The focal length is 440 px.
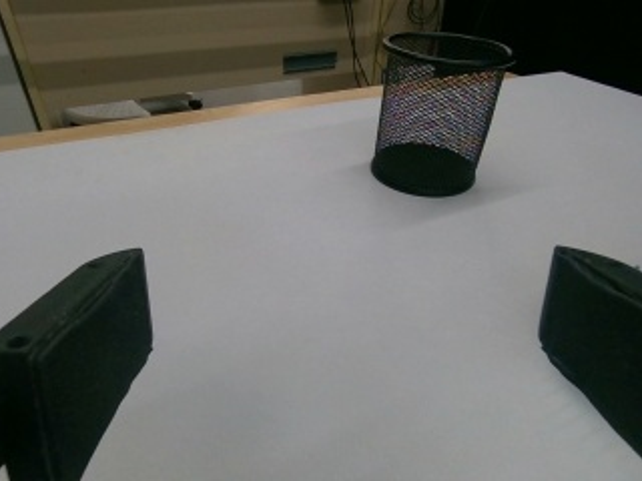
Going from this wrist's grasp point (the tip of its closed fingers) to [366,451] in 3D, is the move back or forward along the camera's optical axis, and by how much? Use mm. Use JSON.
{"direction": "forward", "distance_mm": 53}

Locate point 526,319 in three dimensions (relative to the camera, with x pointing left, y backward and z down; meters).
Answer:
(-0.106, -0.230, 0.041)

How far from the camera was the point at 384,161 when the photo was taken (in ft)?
1.097

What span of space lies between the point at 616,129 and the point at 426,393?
411 millimetres

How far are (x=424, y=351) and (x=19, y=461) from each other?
0.178 metres

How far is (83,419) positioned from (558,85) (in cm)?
65.7

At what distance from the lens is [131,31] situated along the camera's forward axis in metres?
1.242

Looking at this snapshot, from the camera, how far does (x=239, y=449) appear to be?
0.165 metres

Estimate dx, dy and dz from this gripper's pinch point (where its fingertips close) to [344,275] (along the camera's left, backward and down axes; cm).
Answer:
(-0.9, -13.8, 1.3)

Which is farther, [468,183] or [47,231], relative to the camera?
[468,183]

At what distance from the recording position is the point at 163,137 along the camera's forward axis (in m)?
0.399

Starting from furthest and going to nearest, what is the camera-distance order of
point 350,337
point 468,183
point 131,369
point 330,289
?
point 468,183
point 330,289
point 350,337
point 131,369

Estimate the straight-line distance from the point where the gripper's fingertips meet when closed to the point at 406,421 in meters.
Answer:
0.098

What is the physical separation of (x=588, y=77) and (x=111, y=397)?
1.610 meters

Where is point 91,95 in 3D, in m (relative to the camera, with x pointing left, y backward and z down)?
(0.705, -1.294, -0.447)

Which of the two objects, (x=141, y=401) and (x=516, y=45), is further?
(x=516, y=45)

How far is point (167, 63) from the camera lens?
1.344 m

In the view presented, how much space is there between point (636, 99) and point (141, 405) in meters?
0.629

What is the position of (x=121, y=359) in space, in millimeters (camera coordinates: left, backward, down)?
(37, -80, 22)

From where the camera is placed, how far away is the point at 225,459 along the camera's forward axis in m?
0.161

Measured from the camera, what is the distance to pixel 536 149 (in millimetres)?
410

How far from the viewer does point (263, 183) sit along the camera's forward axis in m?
0.335

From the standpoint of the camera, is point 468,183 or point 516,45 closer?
point 468,183

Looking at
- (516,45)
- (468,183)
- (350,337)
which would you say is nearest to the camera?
(350,337)

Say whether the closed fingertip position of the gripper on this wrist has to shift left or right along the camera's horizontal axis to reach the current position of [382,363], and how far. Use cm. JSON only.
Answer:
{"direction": "right", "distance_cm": 2.4}

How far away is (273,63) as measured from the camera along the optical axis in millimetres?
1512

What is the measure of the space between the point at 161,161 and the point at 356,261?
19.9 cm
